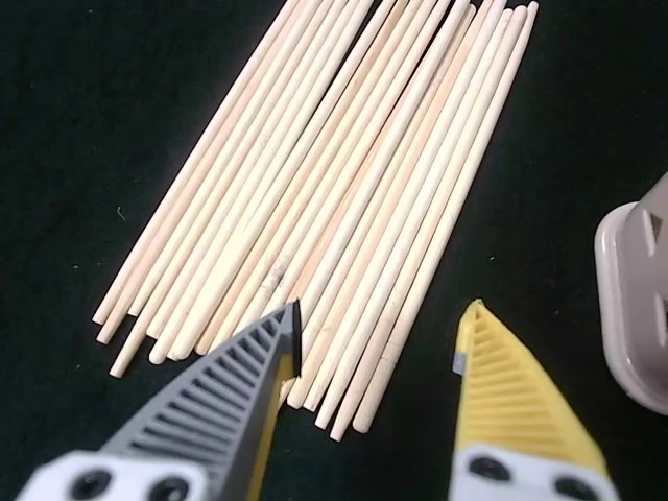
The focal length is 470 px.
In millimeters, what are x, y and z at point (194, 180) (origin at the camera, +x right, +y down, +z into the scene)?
(-51, -26, 189)

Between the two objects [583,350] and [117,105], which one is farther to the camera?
[117,105]

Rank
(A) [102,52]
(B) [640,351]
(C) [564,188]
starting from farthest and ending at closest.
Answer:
(A) [102,52] > (C) [564,188] > (B) [640,351]

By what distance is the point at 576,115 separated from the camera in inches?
7.37

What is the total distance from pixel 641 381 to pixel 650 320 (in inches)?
0.85

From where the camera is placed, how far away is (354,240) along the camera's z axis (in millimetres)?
174

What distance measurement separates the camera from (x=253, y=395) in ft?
0.316

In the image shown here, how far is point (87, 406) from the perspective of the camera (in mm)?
163

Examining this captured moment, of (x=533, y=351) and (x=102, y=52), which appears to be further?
(x=102, y=52)

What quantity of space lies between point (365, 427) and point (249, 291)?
2.38 inches

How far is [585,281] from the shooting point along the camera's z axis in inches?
6.45

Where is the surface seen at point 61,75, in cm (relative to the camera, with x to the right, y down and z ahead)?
(-12.0, -7.8, 22.0)

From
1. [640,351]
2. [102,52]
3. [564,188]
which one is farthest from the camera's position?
[102,52]

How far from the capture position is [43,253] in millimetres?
187

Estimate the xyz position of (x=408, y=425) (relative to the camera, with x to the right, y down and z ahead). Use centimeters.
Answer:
(2.8, 5.8, 15.2)

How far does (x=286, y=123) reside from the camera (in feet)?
0.641

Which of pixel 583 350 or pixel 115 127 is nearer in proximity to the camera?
pixel 583 350

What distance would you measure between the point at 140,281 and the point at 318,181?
3.03 inches

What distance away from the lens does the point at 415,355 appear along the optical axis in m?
0.160

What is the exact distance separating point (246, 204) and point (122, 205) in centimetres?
5.2

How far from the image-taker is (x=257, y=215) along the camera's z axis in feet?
0.594

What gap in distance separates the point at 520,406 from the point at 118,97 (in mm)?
201

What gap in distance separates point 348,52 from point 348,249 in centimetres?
9.2
